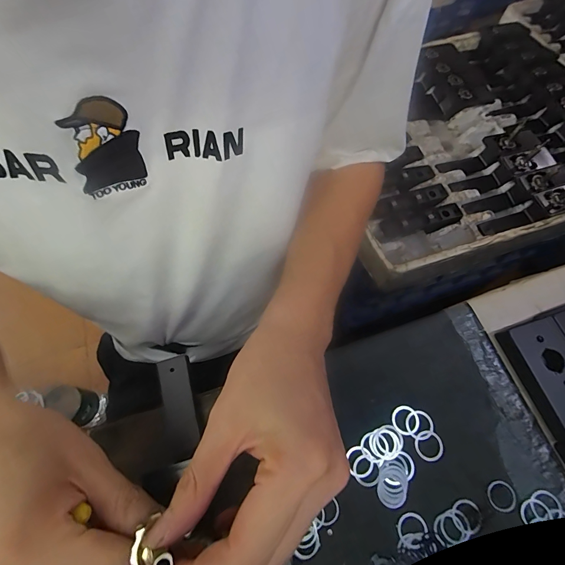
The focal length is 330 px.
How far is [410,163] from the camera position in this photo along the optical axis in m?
0.637

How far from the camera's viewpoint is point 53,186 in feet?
0.656

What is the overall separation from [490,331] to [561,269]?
0.397 feet

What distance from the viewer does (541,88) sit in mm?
681

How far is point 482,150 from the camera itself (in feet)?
2.137

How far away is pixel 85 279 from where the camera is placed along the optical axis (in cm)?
28.0

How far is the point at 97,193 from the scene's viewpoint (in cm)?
21.1

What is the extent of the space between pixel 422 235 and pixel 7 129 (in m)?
0.585

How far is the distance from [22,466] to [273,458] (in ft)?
0.449

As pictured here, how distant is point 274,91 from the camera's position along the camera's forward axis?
201 mm

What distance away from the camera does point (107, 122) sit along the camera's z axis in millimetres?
184

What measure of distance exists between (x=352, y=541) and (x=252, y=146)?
0.327 metres

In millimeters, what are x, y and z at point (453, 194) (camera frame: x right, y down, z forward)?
(305, -158, 596)

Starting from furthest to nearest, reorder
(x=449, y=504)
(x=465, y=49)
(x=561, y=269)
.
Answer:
(x=465, y=49) → (x=561, y=269) → (x=449, y=504)

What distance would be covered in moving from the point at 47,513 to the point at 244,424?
0.105 meters

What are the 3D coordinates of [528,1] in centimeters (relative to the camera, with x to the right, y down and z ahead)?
(76.6, -87.4, 103.7)

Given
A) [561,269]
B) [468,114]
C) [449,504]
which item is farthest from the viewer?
[468,114]

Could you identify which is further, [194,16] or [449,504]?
[449,504]

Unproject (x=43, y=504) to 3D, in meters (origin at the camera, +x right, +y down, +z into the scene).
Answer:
(-0.121, 0.112, 0.169)

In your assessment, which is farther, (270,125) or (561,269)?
(561,269)

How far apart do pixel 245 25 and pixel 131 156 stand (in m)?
0.098

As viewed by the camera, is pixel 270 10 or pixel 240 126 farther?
pixel 240 126

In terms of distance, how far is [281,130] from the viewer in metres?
0.221
